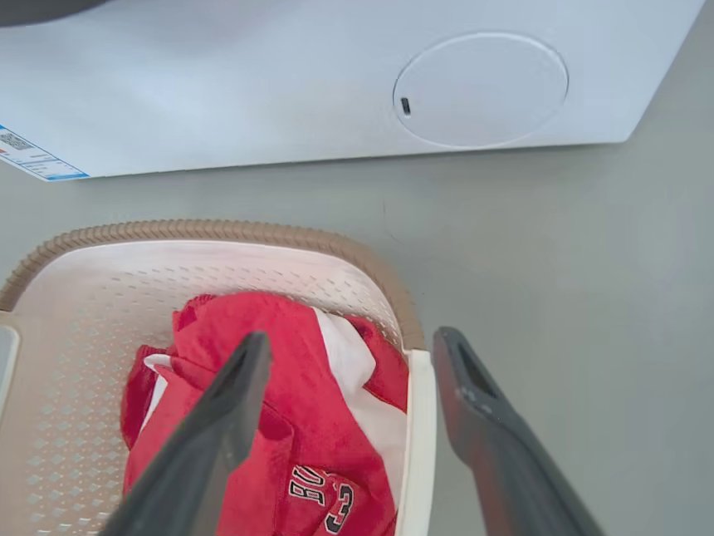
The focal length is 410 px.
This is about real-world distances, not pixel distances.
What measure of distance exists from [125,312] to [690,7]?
1.131 ft

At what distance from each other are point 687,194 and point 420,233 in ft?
0.569

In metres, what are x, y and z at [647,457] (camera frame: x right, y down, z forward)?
(0.173, 0.113, 0.239)

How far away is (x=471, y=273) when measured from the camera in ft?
0.962

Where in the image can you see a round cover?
(481,88)

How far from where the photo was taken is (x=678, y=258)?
0.258 meters

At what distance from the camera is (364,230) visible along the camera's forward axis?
32.4cm

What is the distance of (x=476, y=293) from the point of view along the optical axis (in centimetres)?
28.9

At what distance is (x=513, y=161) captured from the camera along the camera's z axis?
30.2 cm

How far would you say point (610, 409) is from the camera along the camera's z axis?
251 mm

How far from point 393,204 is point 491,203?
0.073 metres

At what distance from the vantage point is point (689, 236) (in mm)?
258

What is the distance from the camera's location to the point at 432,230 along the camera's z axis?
0.309 m

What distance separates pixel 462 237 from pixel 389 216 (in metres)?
0.058

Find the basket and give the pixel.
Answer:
(186, 228)

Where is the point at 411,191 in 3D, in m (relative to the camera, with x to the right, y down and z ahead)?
(0.043, -0.060, 0.321)
